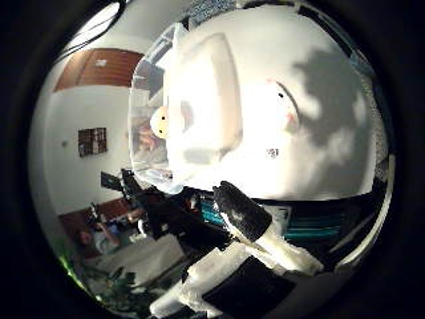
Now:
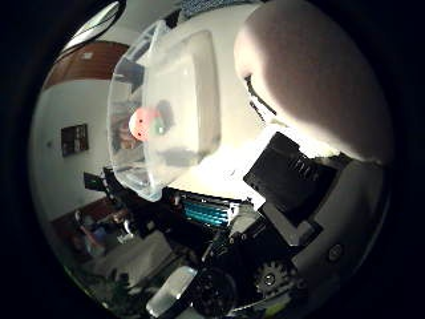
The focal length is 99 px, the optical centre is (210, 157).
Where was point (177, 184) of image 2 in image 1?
[197, 183]
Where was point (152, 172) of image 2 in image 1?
[173, 167]
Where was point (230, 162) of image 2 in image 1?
[251, 161]
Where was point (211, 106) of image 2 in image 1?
[231, 106]
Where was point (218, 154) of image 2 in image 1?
[239, 154]
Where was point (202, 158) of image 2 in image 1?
[223, 156]
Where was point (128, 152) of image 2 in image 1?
[147, 153]
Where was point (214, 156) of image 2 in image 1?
[235, 152]
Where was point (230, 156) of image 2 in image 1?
[251, 155]
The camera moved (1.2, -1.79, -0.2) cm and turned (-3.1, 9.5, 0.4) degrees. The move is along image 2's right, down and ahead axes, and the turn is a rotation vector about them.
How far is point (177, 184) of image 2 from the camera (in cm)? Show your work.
Same point in image 1: (197, 183)
Lens distortion: small
Without the rotation = (197, 183) rotated by (3.1, -9.5, -0.4) degrees = (180, 178)
Shift in y = 178 - 184 = -6 px, too small to triangulate
Depth by eye ~ 38.5 cm
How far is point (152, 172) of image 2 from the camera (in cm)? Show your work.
Same point in image 1: (173, 167)
Lens distortion: too large to triangulate
Depth by eye ~ 14.6 cm
